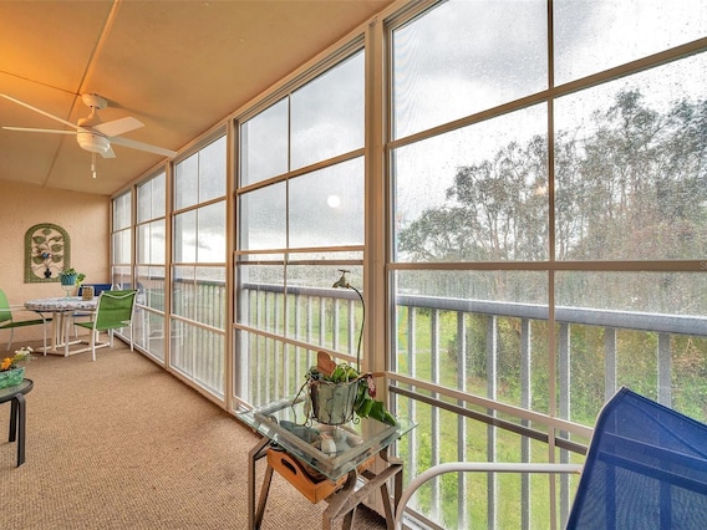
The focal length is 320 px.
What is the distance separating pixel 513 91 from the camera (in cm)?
126

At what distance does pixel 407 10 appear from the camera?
1.54 m

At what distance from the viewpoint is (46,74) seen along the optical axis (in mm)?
2103

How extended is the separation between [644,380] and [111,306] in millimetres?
5214

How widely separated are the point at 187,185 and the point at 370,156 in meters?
2.66

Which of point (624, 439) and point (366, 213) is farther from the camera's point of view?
point (366, 213)

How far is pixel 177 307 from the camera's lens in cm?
367

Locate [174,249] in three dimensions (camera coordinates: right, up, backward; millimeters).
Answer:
(-2056, 179, -3673)

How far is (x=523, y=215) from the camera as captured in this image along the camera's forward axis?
1.22 meters

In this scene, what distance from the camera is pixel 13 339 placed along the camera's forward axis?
490cm

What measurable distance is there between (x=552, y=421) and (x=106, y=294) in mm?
4934

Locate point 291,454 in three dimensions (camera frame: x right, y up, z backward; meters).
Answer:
(-0.24, -0.74, -1.26)

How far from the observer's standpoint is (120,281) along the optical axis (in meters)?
5.60

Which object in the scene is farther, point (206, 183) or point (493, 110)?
point (206, 183)

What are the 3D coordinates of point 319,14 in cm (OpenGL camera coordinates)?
(-17, 125, -161)

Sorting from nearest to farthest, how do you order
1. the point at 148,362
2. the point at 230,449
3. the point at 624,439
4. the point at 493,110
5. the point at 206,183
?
the point at 624,439 → the point at 493,110 → the point at 230,449 → the point at 206,183 → the point at 148,362

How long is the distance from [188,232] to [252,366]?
1.74 m

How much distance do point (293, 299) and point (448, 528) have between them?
1449 millimetres

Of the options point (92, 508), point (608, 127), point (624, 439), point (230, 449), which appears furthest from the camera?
point (230, 449)

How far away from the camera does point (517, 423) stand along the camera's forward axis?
48.7 inches

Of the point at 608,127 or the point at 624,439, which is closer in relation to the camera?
the point at 624,439

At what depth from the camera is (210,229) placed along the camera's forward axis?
121 inches

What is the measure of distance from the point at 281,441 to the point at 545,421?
0.96m
